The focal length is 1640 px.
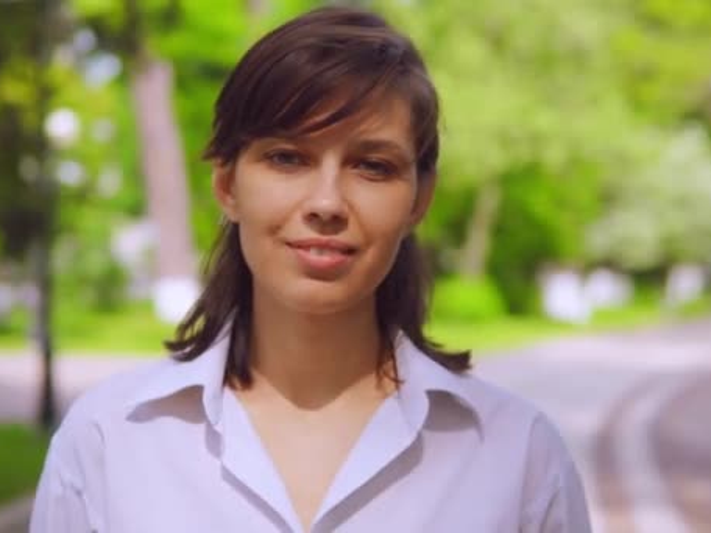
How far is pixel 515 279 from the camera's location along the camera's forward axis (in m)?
43.8

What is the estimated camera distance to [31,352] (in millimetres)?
26359

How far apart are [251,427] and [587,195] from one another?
3990 cm

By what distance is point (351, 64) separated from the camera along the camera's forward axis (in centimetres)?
192

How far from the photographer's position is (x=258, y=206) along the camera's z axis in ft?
6.45

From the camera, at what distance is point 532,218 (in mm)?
41394

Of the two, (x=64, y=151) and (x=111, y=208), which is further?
(x=111, y=208)

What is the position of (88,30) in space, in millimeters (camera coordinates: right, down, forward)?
(-1927, -1702, 11795)

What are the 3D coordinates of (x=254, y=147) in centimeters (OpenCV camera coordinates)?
(-12, -14, 197)

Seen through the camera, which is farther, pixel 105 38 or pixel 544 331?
pixel 544 331

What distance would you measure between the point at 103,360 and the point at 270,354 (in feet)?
74.6

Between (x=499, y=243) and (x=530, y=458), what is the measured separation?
134ft

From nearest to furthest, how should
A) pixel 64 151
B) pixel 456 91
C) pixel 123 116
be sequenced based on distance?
pixel 64 151 → pixel 456 91 → pixel 123 116

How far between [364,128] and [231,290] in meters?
0.36

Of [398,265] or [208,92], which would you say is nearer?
[398,265]

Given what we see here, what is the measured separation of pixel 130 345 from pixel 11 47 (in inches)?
716

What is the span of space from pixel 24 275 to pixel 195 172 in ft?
15.3

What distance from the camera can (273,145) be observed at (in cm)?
195

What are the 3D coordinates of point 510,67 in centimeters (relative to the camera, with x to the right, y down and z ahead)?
(334, -428, 3521)

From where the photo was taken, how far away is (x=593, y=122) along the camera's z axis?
36.2 metres

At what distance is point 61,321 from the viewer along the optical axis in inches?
1358

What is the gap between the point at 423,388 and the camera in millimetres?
2019

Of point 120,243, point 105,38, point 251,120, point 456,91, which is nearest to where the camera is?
point 251,120
